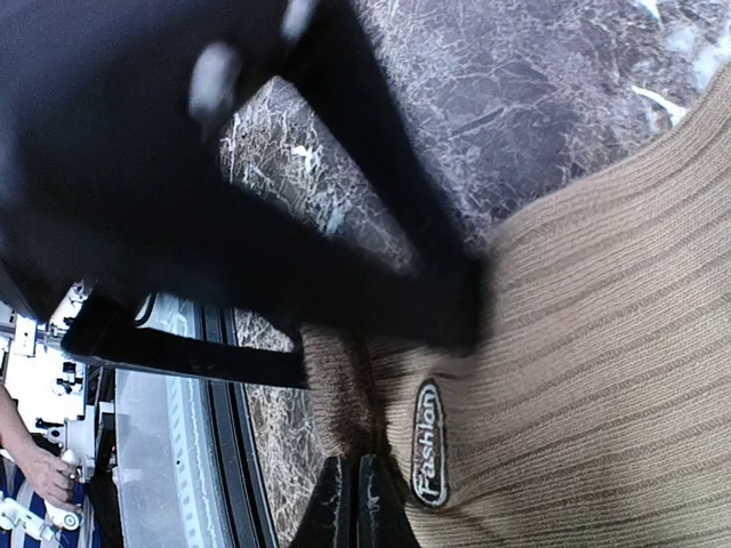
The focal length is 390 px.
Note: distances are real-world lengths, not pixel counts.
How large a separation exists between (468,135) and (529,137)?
0.019m

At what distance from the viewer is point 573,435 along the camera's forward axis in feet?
0.194

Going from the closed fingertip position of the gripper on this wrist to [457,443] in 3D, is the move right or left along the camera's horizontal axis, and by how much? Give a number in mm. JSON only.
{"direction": "right", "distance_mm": 22}

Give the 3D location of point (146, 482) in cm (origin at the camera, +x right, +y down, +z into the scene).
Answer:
(-19.9, 19.8, 30.2)

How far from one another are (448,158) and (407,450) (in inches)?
3.02

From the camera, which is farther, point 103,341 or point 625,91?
point 103,341

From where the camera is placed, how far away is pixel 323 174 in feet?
0.494

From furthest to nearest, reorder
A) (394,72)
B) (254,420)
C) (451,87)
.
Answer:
(254,420), (394,72), (451,87)

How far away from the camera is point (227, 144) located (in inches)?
10.62

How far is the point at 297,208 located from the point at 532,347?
0.117 metres

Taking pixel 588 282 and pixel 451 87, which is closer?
pixel 588 282

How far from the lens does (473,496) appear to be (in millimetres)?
72

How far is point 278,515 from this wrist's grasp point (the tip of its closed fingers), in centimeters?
6.5

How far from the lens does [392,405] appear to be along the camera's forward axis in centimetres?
9.5

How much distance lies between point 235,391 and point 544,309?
15.2 cm

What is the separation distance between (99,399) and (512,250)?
0.795 metres

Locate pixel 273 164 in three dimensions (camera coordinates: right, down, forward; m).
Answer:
(-0.041, -0.056, 0.191)

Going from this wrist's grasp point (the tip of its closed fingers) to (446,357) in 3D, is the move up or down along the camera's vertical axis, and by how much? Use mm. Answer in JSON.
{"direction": "up", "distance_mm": 33}

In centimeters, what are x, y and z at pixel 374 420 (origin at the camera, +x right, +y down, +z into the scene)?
(0.5, 3.8, 9.8)

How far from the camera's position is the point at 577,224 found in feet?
0.223

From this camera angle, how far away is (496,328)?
78 mm

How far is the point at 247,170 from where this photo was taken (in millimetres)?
220

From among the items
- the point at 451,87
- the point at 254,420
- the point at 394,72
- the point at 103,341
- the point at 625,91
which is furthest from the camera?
the point at 254,420

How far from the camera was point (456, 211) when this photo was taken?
0.096m

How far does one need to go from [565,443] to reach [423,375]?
0.039 m

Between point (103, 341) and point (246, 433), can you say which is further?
point (246, 433)

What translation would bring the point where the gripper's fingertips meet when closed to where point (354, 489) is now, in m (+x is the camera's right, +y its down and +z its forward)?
(0.000, -0.005, -0.016)
